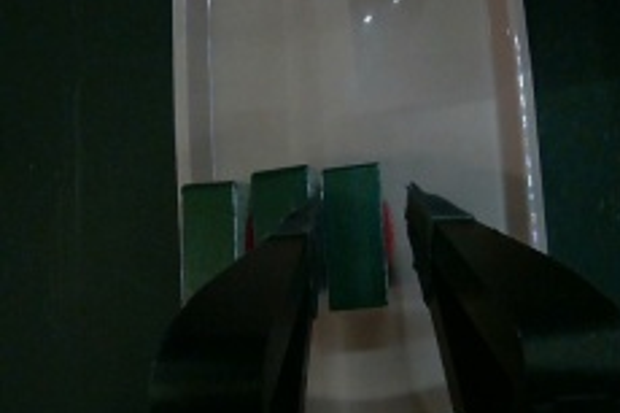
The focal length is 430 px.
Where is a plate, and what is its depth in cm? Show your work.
Location: (297, 9)
Edges: (175, 155), (535, 124)
Size in pixels = sqrt((535 - 175)**2 + (155 - 124)**2) = 361 px
Physical size ~ 14.7 cm
Depth = focal length * physical size / size in pixels = 430 * 14.7 / 361 = 17.5 cm
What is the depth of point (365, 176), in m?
0.140
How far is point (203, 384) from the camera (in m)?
0.070
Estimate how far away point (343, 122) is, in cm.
18.0
